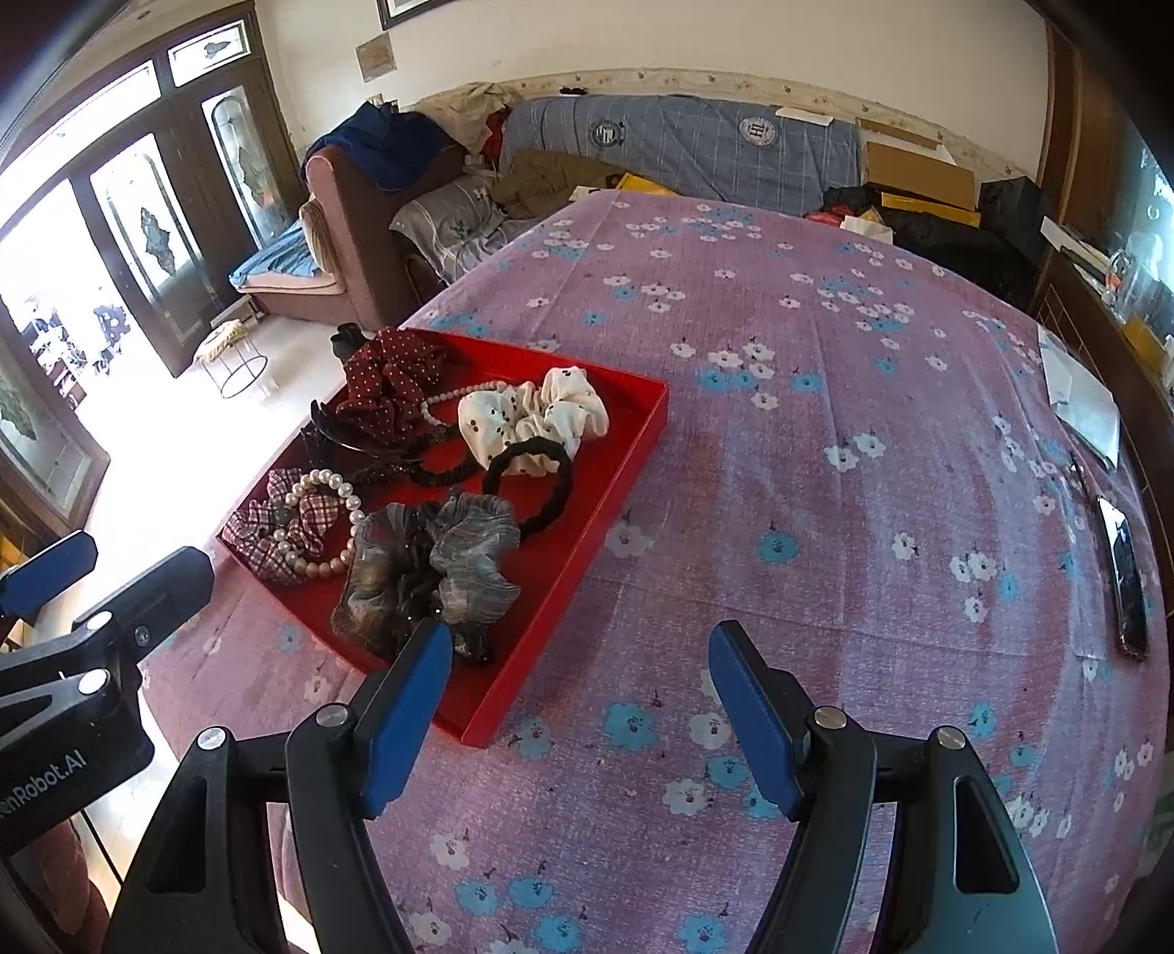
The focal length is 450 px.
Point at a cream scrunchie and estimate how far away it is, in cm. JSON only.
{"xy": [564, 412], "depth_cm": 27.0}
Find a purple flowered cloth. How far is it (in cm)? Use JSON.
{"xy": [853, 485], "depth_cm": 26.1}
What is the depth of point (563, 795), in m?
0.180
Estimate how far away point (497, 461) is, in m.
0.264
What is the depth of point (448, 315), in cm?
40.4
